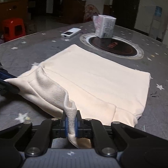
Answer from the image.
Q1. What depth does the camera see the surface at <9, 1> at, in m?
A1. 1.616

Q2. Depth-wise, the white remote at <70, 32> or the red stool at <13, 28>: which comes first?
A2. white remote

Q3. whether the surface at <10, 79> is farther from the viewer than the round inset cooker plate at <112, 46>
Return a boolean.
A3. false

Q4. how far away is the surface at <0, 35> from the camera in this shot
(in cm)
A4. 156.8

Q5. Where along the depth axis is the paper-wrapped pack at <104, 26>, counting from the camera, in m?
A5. 0.591

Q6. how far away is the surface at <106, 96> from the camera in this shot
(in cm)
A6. 26.7

